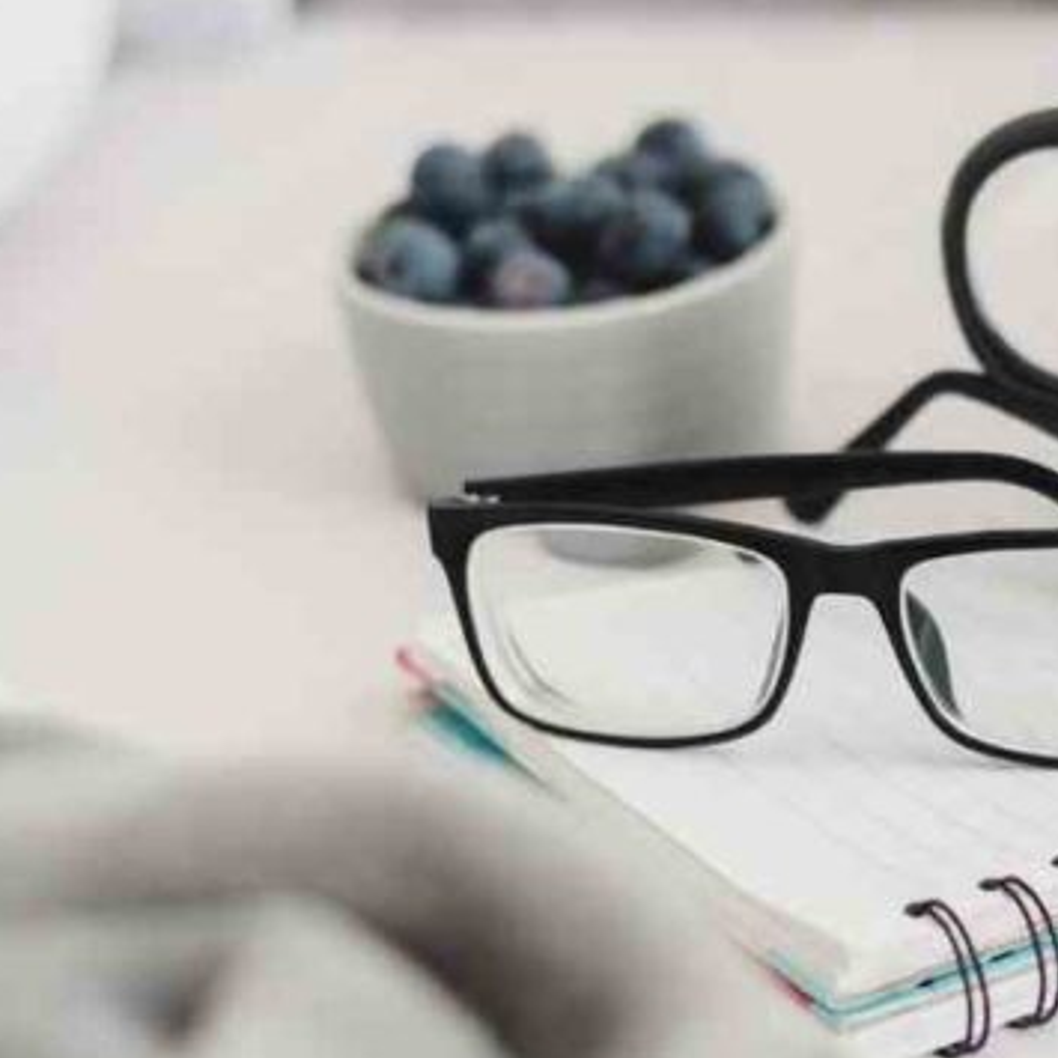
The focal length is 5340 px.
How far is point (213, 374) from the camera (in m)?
1.085
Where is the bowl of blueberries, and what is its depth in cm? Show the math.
Position in the image: (570, 305)
Opposite edges: (350, 335), (791, 281)
Size in the image = √((791 − 350)² + (335 − 281)²) = 444 px
Actual size ≈ 8.2 cm
Depth = focal length × actual size / size in the image = 5340 × 8.2 / 444 = 98.6 cm
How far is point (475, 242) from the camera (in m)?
0.992
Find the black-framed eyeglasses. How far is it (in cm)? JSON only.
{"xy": [946, 603], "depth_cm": 90.9}
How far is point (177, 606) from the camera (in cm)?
98.1
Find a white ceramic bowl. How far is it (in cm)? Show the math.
Position in the image: (576, 377)
Opposite edges: (365, 394), (785, 353)
Size in the image = √((785 − 365)² + (394 − 353)²) = 422 px
Actual size ≈ 7.8 cm
Depth = focal length × actual size / size in the image = 5340 × 7.8 / 422 = 98.7 cm
